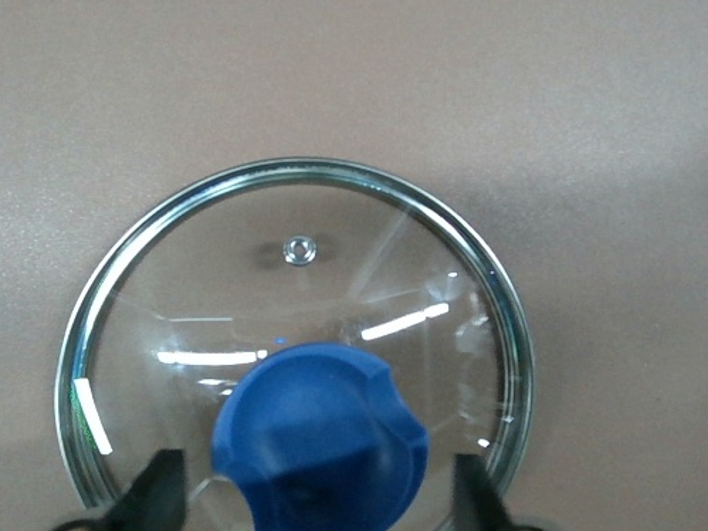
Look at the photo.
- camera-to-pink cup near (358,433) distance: not in the image
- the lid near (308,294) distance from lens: 204 millimetres
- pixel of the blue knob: (322,422)
